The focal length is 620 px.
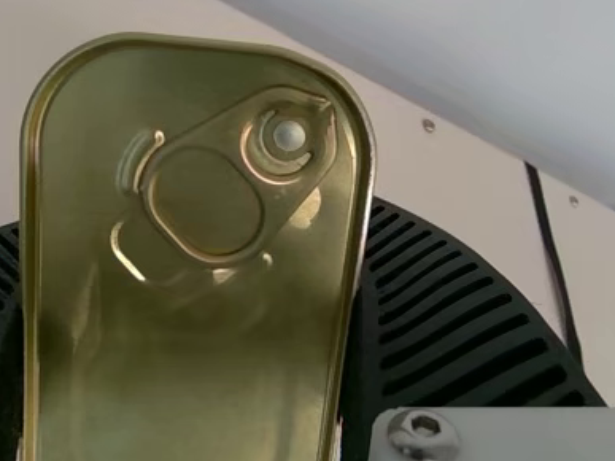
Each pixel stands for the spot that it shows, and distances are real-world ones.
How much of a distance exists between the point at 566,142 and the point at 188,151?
73.7 centimetres

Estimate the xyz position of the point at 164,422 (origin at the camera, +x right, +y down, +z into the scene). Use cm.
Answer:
(-2.4, 3.2, 10.2)

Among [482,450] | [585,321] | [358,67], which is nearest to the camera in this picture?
[482,450]

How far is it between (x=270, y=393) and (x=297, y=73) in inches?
2.03

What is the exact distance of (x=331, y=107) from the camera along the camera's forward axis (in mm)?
96

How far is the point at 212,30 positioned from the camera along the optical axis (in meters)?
0.44

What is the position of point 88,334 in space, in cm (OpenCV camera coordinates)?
(-3.5, 1.7, 9.7)

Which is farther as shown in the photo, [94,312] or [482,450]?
[94,312]

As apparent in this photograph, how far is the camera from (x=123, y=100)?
3.58 inches

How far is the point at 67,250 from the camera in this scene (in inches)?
3.69

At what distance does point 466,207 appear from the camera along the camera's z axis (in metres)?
0.59

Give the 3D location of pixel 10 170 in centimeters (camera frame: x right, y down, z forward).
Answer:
(-15.4, -3.1, 30.5)

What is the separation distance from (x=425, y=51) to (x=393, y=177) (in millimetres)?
139

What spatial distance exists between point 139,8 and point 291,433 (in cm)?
36.5

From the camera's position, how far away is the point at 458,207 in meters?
0.58

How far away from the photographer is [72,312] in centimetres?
9.6

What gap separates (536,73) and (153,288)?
606mm

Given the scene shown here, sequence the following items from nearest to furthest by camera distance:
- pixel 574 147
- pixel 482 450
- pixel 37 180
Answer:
pixel 482 450 → pixel 37 180 → pixel 574 147

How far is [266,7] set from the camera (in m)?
0.51

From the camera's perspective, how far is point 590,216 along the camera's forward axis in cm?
76.1

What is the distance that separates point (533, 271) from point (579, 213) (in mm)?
160

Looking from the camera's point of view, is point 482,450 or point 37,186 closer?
point 482,450

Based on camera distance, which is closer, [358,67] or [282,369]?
[282,369]
